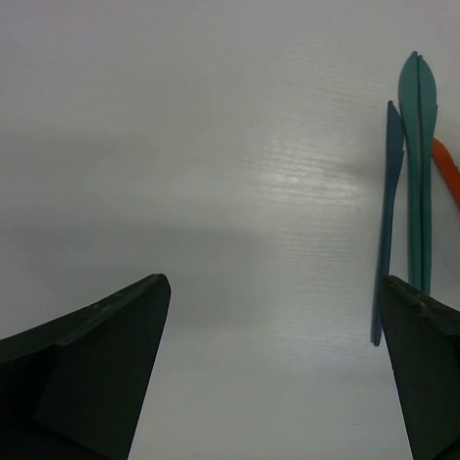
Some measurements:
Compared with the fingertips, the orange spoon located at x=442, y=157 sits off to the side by 12.5 cm right.
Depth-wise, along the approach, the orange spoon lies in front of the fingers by 15.2 cm.
